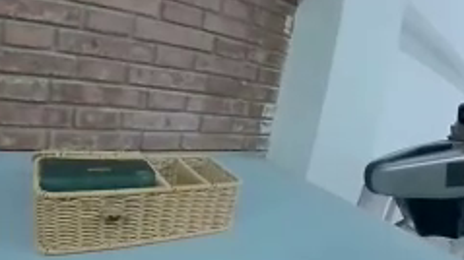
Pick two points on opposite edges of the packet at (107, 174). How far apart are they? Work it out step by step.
True size ≈ 16.3 cm
Opposite edges: (37, 174), (156, 174)
Apparent size = 156 − 37 = 119 px
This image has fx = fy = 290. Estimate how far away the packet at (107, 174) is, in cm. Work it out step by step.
Distance = focal length × true size / apparent size = 290 × 16.3 / 119 = 39.7 cm
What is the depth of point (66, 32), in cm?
59.3
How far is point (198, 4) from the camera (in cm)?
76.4
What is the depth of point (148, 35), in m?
0.708
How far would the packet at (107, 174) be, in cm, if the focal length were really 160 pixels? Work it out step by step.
Distance = focal length × true size / apparent size = 160 × 16.3 / 119 = 21.9 cm
